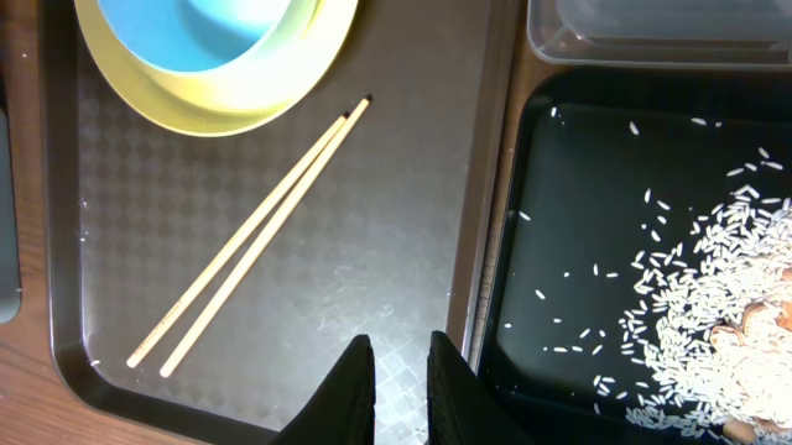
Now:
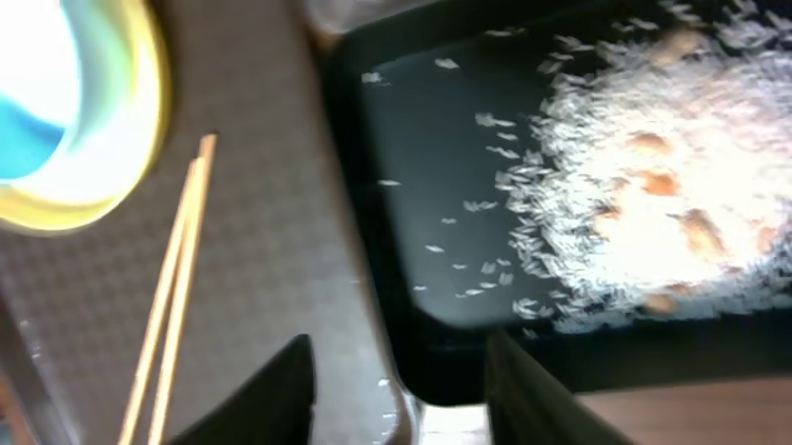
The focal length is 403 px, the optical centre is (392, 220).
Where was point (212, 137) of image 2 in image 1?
[365, 102]
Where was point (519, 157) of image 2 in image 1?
[664, 243]
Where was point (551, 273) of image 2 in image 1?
[645, 361]
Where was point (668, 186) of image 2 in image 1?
out of view
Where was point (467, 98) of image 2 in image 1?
[639, 168]
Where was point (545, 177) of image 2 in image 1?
[680, 270]
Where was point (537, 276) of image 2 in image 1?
[629, 358]
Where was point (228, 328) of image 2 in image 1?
[296, 288]
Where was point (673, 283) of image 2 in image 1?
[764, 417]
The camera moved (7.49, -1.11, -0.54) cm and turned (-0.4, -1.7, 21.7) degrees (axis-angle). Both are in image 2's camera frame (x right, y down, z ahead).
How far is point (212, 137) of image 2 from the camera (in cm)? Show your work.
In image 1: (365, 102)
Lens distortion: small
With the camera's turn undone = (365, 102) rotated by (0.4, 1.7, -21.7) degrees = (335, 115)
Shift in x = 335 − 212 = 123 px
Pixels from centre = 335 − 392 = -57 px
Depth = (focal length × move right − pixels from centre × move ahead) ÷ shift = (403 × 7.49 − (-57) × (-0.54)) ÷ 123 = (3018.47 − 30.78) ÷ 123 = 2987.69 ÷ 123 = 24.3 cm
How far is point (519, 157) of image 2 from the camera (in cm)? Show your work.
In image 1: (664, 243)
Lens distortion: small
With the camera's turn undone = (664, 243) rotated by (0.4, 1.7, -21.7) degrees = (670, 134)
Shift in x = 670 − 519 = 151 px
Pixels from centre = 670 − 392 = 278 px
Depth = (focal length × move right − pixels from centre × move ahead) ÷ shift = (403 × 7.49 − 278 × (-0.54)) ÷ 151 = (3018.47 − (-150.12)) ÷ 151 = 3168.59 ÷ 151 = 21.0 cm
